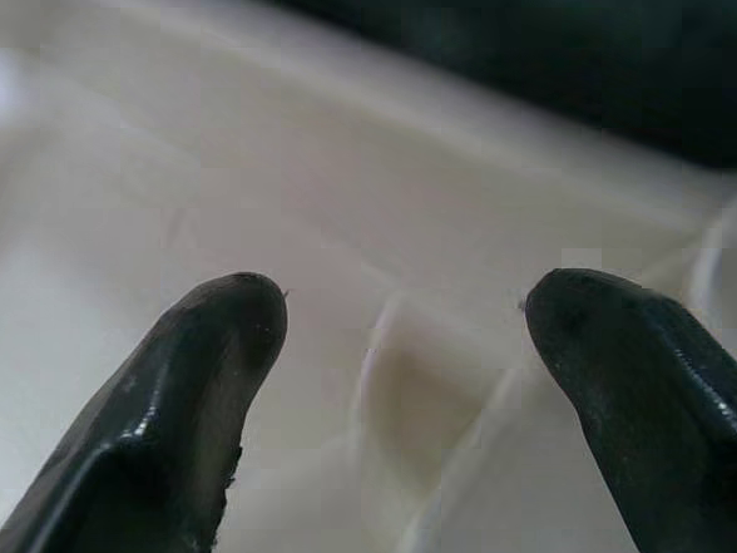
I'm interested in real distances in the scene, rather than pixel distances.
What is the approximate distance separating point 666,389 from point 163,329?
0.068 metres

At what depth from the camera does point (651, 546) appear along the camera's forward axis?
6.7 centimetres

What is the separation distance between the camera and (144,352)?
0.067 metres

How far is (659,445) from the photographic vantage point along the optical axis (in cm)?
6.6

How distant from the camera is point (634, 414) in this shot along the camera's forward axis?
7.1 centimetres

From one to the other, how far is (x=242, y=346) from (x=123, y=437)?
25 mm

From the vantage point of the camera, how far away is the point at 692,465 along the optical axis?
0.199ft

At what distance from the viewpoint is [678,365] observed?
0.208 ft

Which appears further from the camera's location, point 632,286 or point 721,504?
point 632,286

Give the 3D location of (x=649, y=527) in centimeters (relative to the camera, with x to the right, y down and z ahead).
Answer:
(3.7, 3.3, 6.7)

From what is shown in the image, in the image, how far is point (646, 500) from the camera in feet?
0.223

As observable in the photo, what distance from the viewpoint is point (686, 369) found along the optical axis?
6.3cm

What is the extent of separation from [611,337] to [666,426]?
16 millimetres

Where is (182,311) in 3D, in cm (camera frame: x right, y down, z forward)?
(-2.8, 0.5, 7.5)

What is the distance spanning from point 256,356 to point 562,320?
55mm

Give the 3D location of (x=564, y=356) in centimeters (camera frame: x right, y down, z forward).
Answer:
(3.5, 1.4, 9.0)

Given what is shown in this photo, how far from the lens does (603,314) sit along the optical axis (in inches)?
3.06
